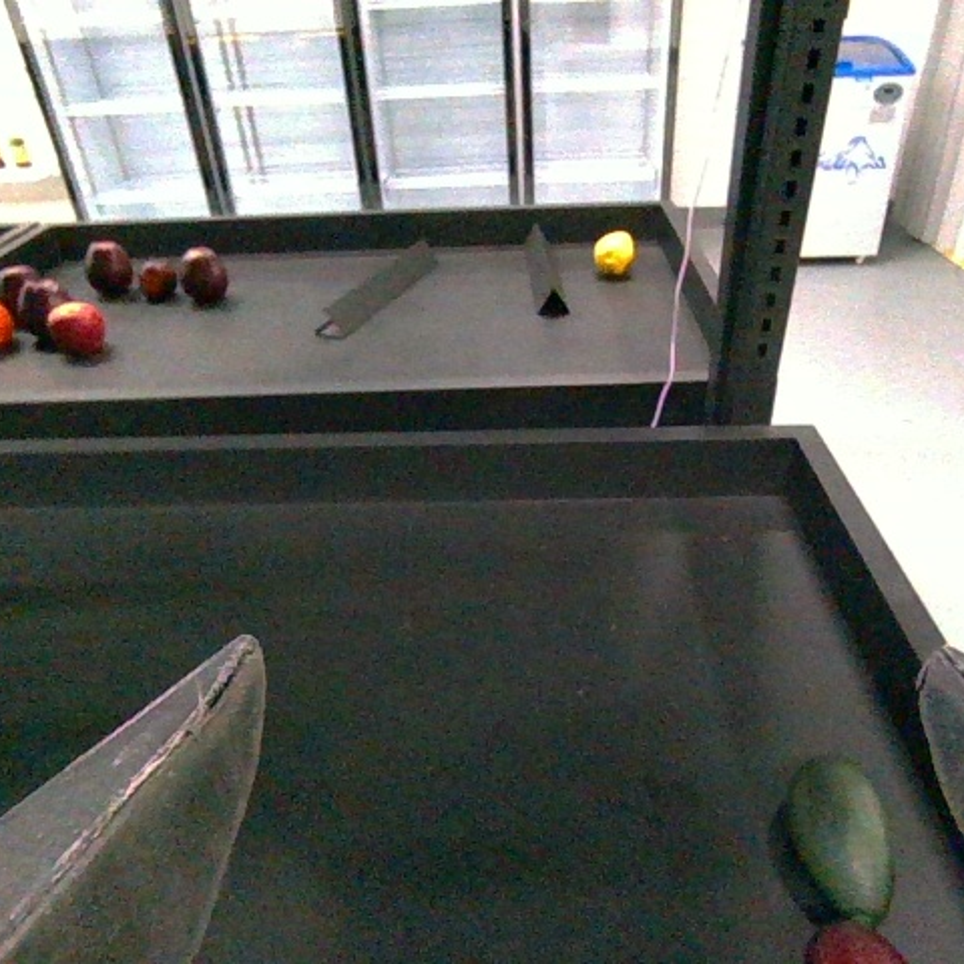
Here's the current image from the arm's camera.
Would you mind estimating how wide the dark green fruit at (840, 840) is, in cm? Format: JSON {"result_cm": 5.5}
At what distance from the camera does the dark green fruit at (840, 840) appear, in cm? Format: JSON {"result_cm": 45.7}
